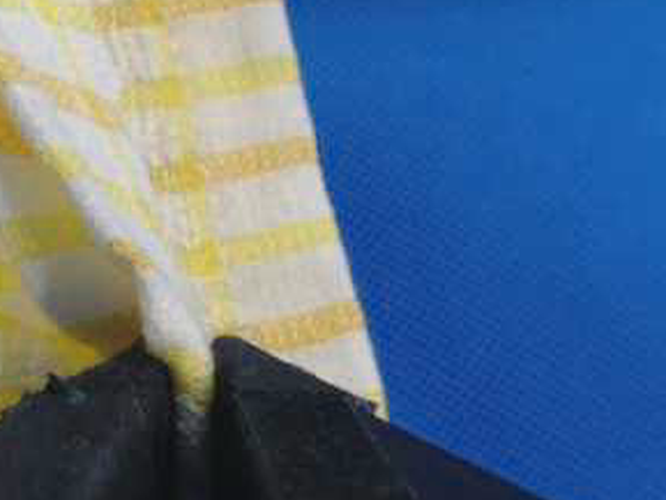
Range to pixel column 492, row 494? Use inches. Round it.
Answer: 4 in
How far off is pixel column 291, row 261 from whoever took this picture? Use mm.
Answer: 198 mm
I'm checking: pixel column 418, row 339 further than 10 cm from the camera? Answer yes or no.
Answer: Yes
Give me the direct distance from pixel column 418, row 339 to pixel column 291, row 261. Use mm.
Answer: 25 mm
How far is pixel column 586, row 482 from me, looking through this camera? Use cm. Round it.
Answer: 21 cm
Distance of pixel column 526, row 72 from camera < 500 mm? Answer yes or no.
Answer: Yes
